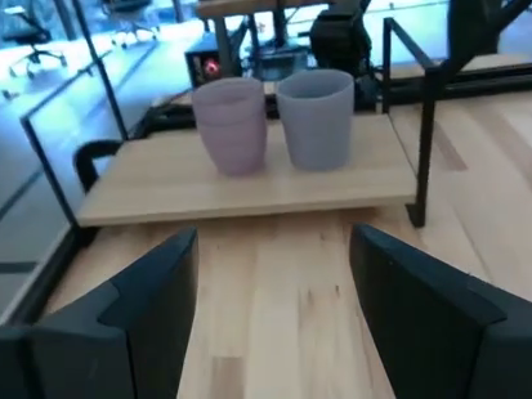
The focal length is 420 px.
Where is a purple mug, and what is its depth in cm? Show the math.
Location: (242, 94)
Endpoints: (227, 79), (232, 175)
Apparent size = sqrt((232 - 227)**2 + (175 - 79)**2) = 96 px
True size ~ 11.8 cm
Distance from the camera = focal length * true size / apparent size = 420 * 11.8 / 96 = 51.6 cm
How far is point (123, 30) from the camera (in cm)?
448.1
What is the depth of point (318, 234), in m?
0.474
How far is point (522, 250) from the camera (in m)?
0.404
